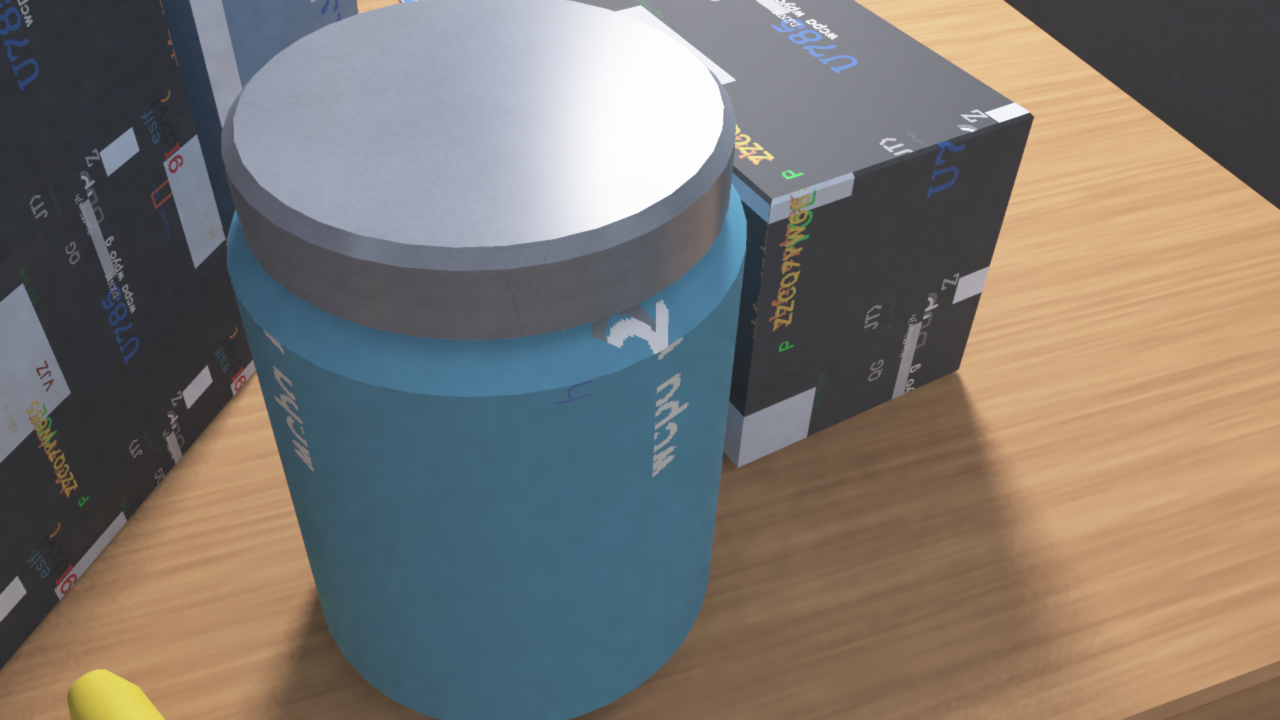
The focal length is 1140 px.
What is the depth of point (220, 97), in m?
0.255
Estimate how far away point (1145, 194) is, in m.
0.341
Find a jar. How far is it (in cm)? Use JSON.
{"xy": [493, 340], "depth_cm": 14.6}
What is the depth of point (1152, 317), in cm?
29.9
